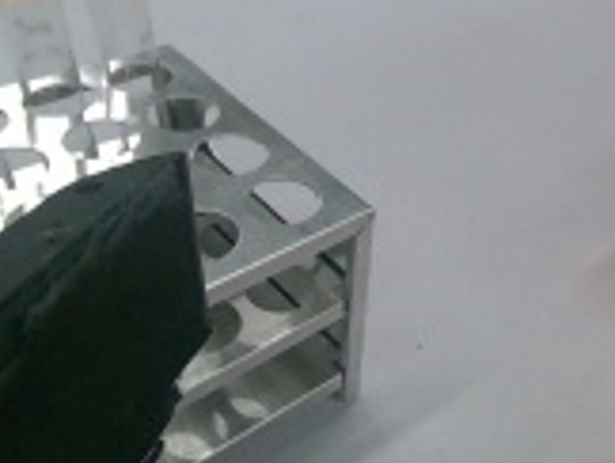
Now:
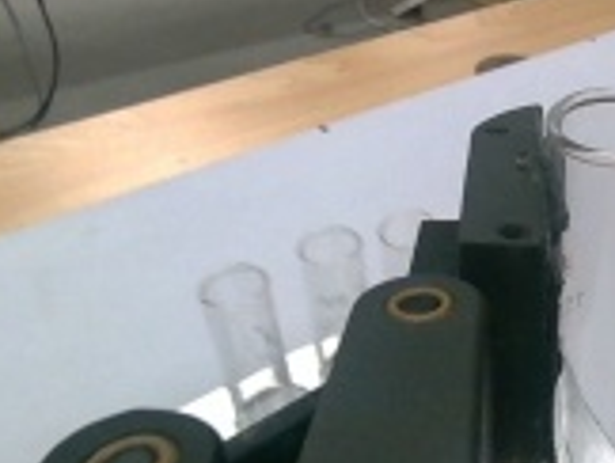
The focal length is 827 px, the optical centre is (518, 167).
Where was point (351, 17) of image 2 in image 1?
out of view
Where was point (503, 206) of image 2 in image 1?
on the gripper
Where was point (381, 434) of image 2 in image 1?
on the gripper
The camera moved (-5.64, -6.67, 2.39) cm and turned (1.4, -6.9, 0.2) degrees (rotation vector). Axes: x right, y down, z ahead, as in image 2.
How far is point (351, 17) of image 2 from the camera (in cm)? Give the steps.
Same point in image 1: out of view, so can't triangulate
Estimated depth ~ 204.4 cm
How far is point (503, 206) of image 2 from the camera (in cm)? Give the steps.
Same point in image 1: it moves with the camera, so can't triangulate
Estimated depth ~ 8.6 cm
